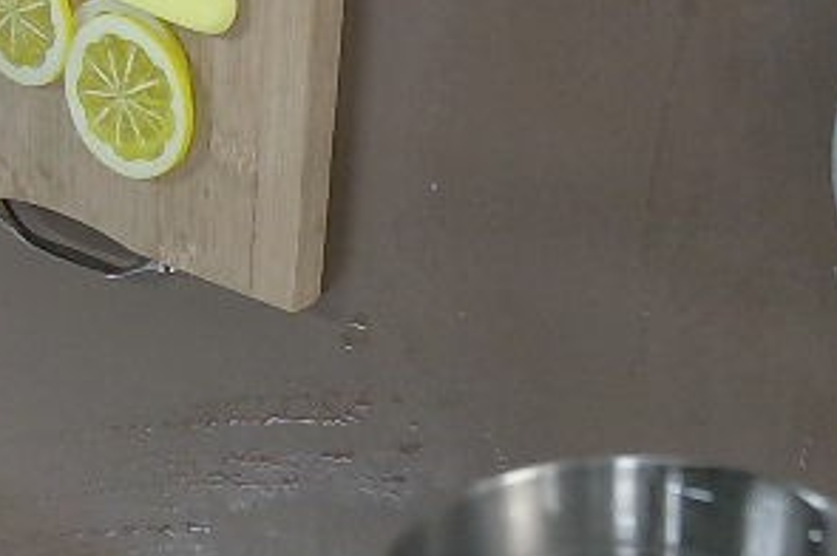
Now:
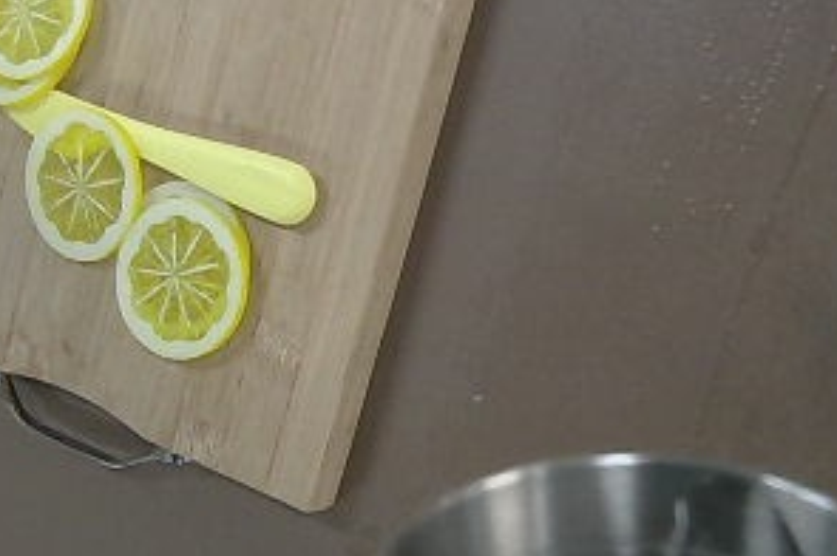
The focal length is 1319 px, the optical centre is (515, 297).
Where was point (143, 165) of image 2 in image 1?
out of view
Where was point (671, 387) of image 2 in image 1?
[618, 161]
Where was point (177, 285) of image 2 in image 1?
[125, 105]
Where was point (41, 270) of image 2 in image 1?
[0, 96]
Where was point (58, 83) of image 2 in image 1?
out of view
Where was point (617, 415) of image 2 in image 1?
[570, 195]
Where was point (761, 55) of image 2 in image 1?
out of view
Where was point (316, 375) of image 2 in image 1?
[275, 181]
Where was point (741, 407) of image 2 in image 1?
[689, 177]
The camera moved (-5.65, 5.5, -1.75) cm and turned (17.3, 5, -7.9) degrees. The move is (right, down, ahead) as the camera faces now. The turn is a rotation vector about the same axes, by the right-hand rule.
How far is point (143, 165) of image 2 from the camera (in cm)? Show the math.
Same point in image 1: out of view, so can't triangulate
Estimated depth ≈ 48.8 cm
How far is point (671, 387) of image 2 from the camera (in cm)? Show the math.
Same point in image 1: (618, 161)
Lens distortion: small
Without the rotation = (618, 161) rotated by (-17.3, -5, 7.9) degrees = (493, 570)
Parallax in y = 570 − 387 = 183 px
Pixels from centre = 570 − 297 = 273 px
Depth = (focal length × move down − pixels from centre × move ahead) / parallax = (1319 × 5.5 − 273 × (-1.75)) / 183 = (7254.5 − (-477.75)) / 183 = 7732.25 / 183 = 42.3 cm
